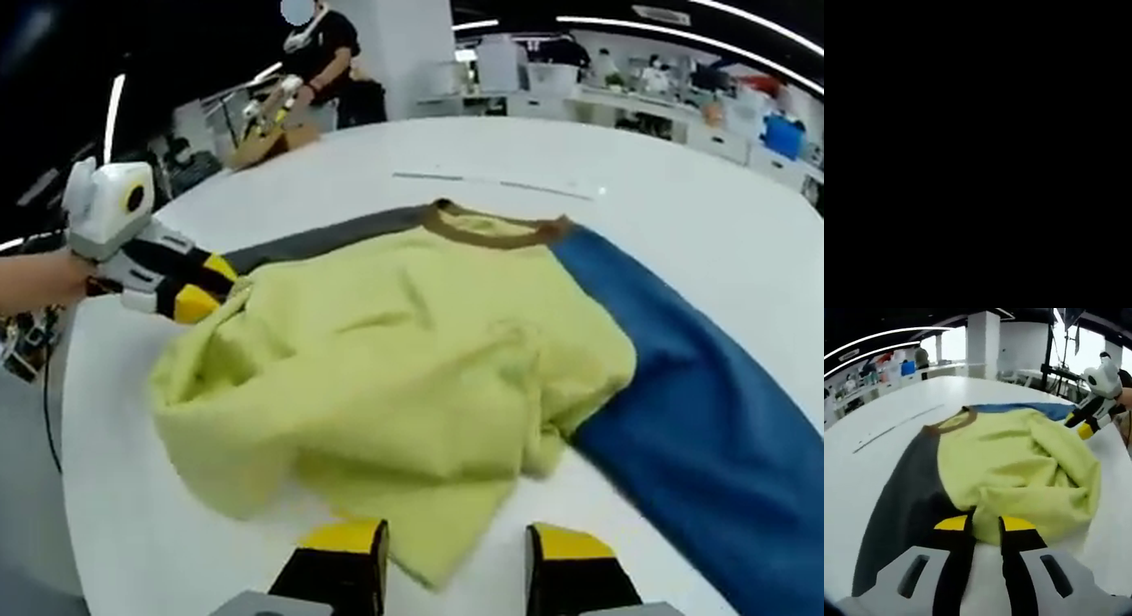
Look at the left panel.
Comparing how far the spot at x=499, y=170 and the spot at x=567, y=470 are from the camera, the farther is the spot at x=499, y=170.
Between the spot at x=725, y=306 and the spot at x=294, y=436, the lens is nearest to the spot at x=294, y=436.
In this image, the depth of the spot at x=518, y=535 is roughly 103 millimeters.
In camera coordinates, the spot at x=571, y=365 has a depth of 137 millimeters.
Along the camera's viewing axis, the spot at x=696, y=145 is 1329 millimeters out.
